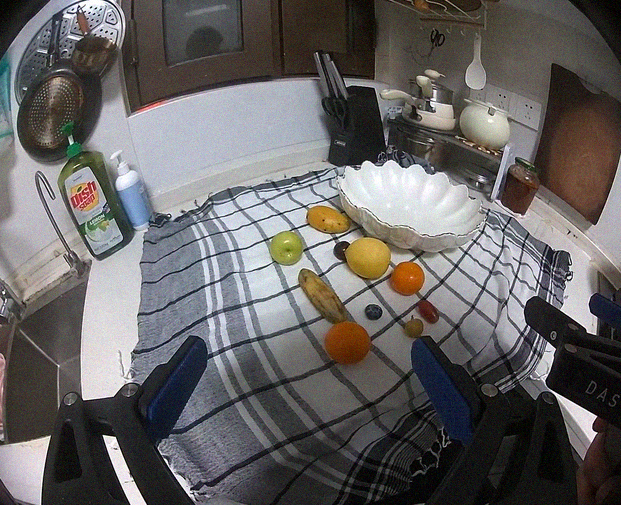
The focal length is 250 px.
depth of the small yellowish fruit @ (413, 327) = 26 cm
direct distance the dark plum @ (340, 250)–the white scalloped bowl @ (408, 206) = 23 cm
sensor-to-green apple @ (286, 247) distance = 35 cm
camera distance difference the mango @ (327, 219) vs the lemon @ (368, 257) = 9 cm
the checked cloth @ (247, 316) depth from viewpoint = 30 cm
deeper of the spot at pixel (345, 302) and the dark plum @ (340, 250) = the dark plum @ (340, 250)
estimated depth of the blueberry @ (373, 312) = 29 cm
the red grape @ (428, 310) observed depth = 28 cm
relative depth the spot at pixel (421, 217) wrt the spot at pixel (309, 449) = 28 cm
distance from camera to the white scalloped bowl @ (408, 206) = 49 cm
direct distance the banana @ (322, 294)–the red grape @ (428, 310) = 14 cm
